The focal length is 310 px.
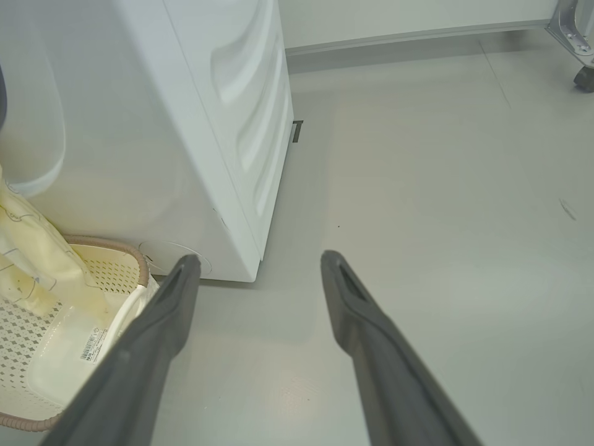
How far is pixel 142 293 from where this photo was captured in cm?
34.1

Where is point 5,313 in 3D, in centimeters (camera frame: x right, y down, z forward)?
(-46.2, 14.6, 42.1)

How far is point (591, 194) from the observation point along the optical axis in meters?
0.528

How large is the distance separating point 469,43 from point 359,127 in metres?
0.439

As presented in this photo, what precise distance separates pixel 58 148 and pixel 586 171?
792 mm

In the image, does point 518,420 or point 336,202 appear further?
point 336,202

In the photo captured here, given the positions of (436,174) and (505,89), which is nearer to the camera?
(436,174)

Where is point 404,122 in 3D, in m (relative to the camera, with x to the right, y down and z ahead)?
(0.236, -0.221, 0.692)

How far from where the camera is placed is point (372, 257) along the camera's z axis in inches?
19.77

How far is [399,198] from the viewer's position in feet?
1.861

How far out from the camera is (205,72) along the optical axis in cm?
28.5

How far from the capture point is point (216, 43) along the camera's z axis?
304 millimetres

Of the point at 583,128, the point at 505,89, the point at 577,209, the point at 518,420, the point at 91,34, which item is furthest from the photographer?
the point at 505,89

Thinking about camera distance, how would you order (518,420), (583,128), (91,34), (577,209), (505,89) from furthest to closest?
(505,89)
(583,128)
(577,209)
(518,420)
(91,34)

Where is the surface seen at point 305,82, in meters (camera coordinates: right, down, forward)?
(0.025, -0.386, 0.840)

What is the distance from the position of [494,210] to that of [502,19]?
0.491 m

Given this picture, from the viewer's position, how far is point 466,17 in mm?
703

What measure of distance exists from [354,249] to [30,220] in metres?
0.452

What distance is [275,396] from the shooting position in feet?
1.282

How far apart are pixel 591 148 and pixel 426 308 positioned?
0.456m

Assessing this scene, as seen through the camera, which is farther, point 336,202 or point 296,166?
point 296,166

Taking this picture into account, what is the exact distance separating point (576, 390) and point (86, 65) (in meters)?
0.588

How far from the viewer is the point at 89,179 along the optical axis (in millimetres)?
302
